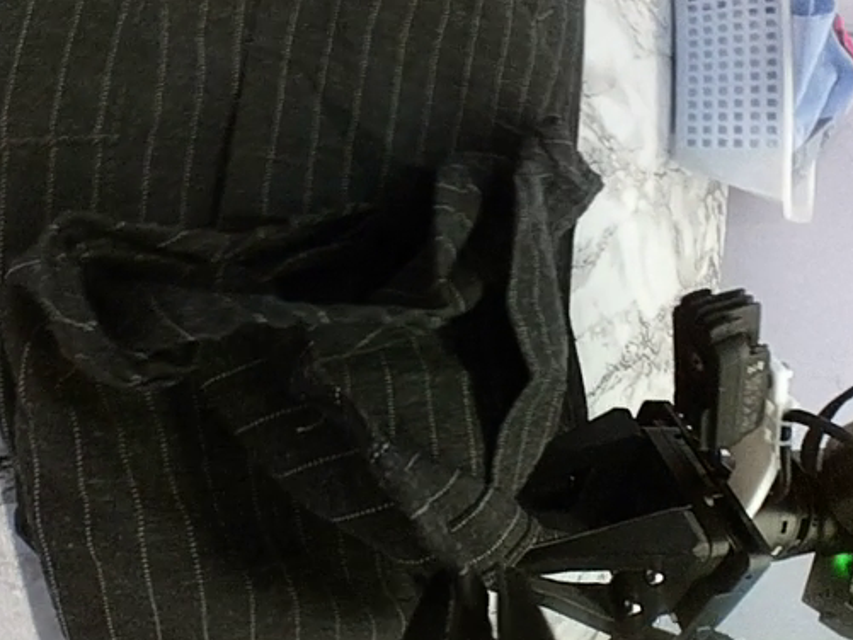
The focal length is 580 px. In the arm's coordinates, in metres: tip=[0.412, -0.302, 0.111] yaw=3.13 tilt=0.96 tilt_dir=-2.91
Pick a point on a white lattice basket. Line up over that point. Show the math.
White lattice basket: pixel (736, 45)
Where the gripper would land: (232, 458)
Gap right in the image ≈ 0.392 m
Gap up in the image ≈ 0.168 m
Image right, in the arm's axes = (cos(yaw), sin(yaw)) = (cos(3.13), sin(3.13)) = (-1.000, 0.012)
Image up, in the arm's axes = (-sin(yaw), cos(yaw)) = (-0.012, -1.000)
Move = gap right × image right + gap up × image up = 0.392 × (-1.000, 0.012) + 0.168 × (-0.012, -1.000) = (-0.394, -0.163) m
New position = tip + move = (0.412, -0.302) + (-0.394, -0.163) = (0.018, -0.465) m
Length of the move = √((-0.394)² + (-0.163)²) = 0.426 m
Lined up to begin with (within 0.02 m)? 0.426 ≥ 0.02, so no
